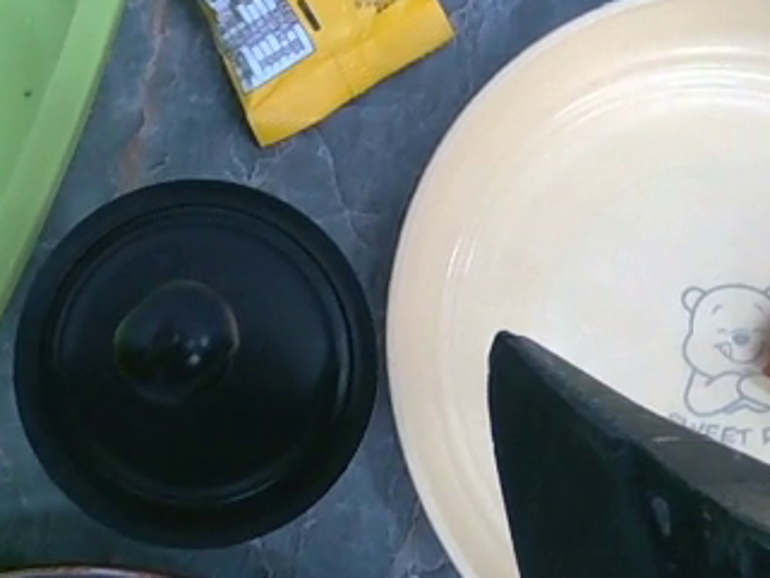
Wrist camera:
**Which side edge, right or left, would the round black lid leave the frame through if it took the shortest horizontal path out?**
left

**Suppose the lens faces south horizontally: is the round black lid more to the west or east of the image centre?**
east

**Suppose a fan blew on the cream plate located at x=617, y=219 from the side that faces away from the centre of the picture. Which way would it get pushed, right or left?**
left

